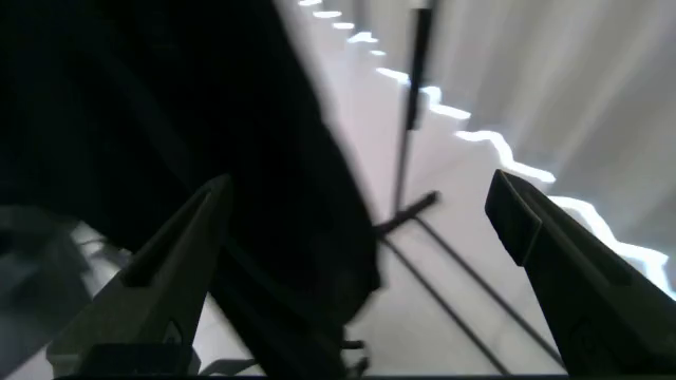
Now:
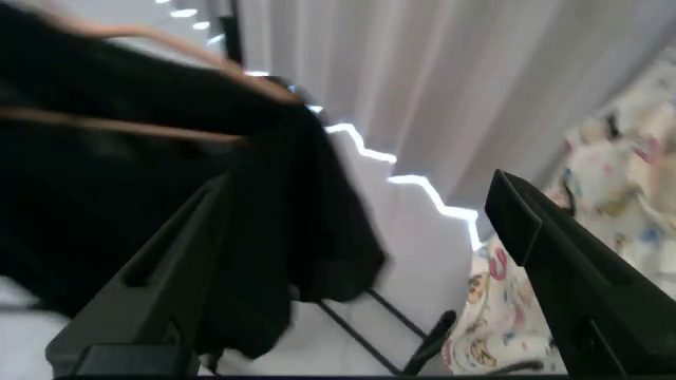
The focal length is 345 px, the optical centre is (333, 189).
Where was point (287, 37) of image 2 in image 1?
[437, 37]
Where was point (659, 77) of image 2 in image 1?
out of view
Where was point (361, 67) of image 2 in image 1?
[526, 69]
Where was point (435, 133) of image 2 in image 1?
[618, 151]
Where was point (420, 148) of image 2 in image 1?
[591, 167]
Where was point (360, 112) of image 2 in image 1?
[514, 121]
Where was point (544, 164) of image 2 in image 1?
out of view
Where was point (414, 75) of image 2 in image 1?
[601, 80]
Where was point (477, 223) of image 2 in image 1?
[665, 268]
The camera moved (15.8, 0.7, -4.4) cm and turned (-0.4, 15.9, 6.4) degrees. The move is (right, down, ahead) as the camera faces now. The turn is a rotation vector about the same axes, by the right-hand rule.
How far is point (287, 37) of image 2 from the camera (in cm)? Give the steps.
Match in image 1: (437, 37)
Lens distortion: small
Without the rotation = (437, 37) rotated by (0.4, -15.9, -6.4) degrees = (322, 35)
Disparity in x = 322 - 287 = 35 px
Pixels from centre = 322 - 333 = -11 px
Depth = (focal length * move right - pixels from centre * move ahead) / disparity = (345 * 15.8 - (-11) * (-4.4)) / 35 = (5451 - 48.4) / 35 = 5402.6 / 35 = 154.4 cm
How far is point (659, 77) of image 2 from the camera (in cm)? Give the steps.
Match in image 1: out of view, so can't triangulate
Depth ~ 38.1 cm
